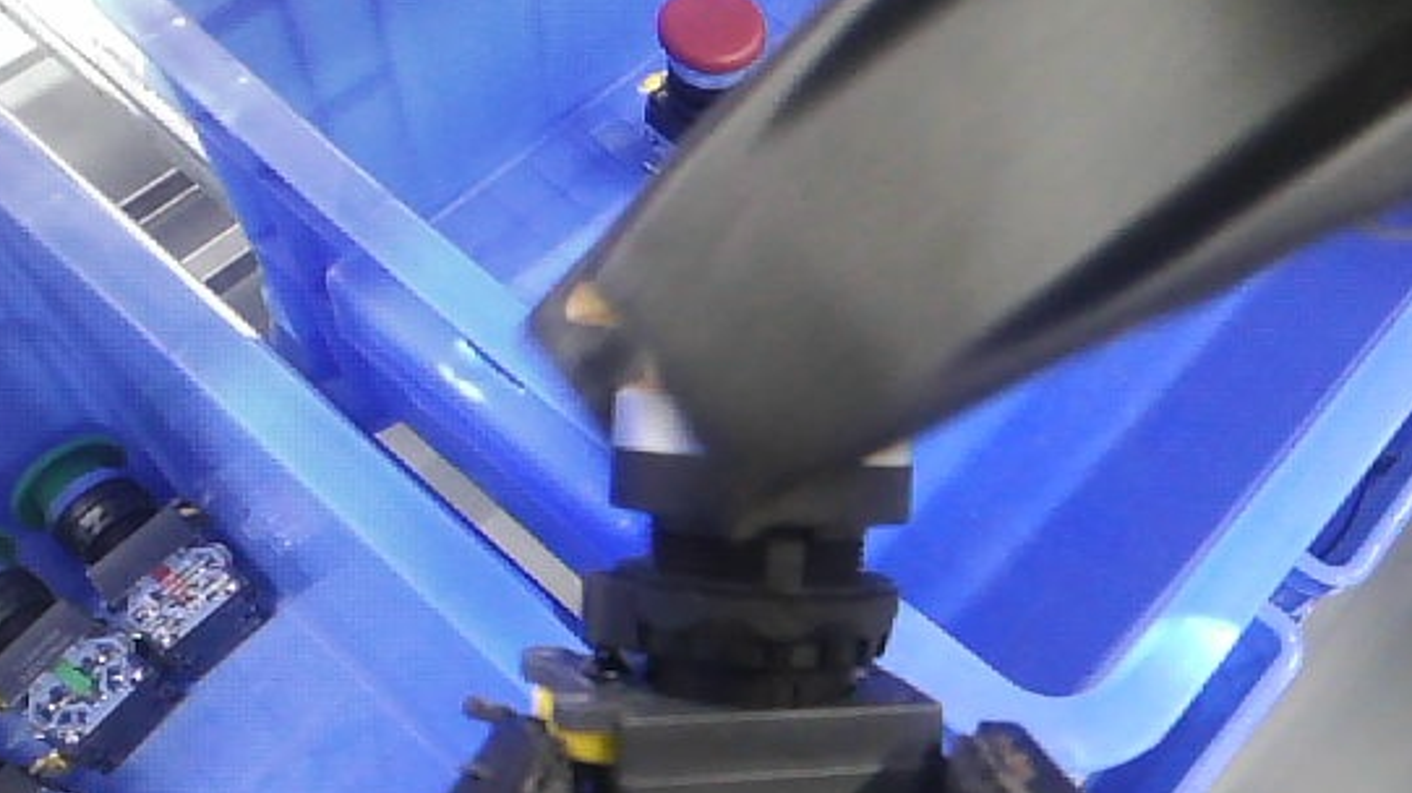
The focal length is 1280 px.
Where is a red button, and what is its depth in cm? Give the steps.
Pixel: (713, 29)
Endpoints: (659, 29), (766, 29)
Apparent size = 766 - 659 = 107 px
Real size ≈ 3.8 cm
Depth = focal length × real size / apparent size = 1280 × 3.8 / 107 = 45.5 cm
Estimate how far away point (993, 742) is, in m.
0.117
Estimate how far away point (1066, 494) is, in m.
0.469
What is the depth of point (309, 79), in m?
0.408
